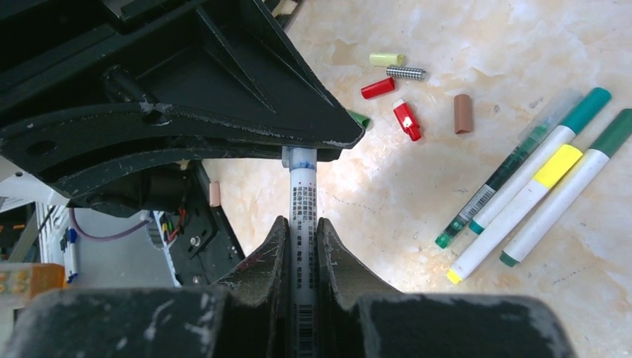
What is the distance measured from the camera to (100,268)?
0.589m

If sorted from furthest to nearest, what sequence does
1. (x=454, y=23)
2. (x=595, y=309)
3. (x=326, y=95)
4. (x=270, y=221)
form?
(x=270, y=221), (x=454, y=23), (x=595, y=309), (x=326, y=95)

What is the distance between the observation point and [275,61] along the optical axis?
0.438 ft

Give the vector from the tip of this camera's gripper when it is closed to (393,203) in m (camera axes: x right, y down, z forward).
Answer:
(0.072, 0.000, 0.138)

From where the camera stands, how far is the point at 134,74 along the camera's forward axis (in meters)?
0.108

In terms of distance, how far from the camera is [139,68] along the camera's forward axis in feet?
0.353

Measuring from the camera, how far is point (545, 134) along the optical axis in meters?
0.221

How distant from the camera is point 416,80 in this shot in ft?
0.954

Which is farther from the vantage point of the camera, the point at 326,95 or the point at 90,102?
the point at 326,95

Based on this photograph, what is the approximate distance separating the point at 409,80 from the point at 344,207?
0.133 m

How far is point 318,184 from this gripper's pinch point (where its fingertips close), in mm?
189

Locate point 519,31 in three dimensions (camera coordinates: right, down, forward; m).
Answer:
(0.157, -0.116, 0.246)

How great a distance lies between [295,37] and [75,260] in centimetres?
62.8

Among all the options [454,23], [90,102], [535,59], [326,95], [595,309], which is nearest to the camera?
[90,102]

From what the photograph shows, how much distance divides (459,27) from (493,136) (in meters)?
0.102

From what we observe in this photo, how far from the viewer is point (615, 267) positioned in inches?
7.75

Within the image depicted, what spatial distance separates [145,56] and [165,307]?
3.97 inches

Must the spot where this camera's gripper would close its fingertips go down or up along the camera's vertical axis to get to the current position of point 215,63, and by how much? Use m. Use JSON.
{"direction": "up", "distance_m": 0.065}

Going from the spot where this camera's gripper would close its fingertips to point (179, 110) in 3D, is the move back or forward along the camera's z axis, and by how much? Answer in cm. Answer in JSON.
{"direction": "back", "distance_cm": 3.9}

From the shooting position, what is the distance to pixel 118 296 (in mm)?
34

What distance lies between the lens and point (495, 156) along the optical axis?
244mm

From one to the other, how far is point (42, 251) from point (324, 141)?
91.7cm

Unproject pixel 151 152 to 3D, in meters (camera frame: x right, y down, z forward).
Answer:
(-0.058, -0.010, 0.113)

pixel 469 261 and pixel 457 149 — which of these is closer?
pixel 469 261

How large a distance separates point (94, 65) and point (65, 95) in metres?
0.012

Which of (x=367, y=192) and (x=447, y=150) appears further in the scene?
(x=367, y=192)

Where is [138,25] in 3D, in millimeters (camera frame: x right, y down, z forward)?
(-59, -52, 106)
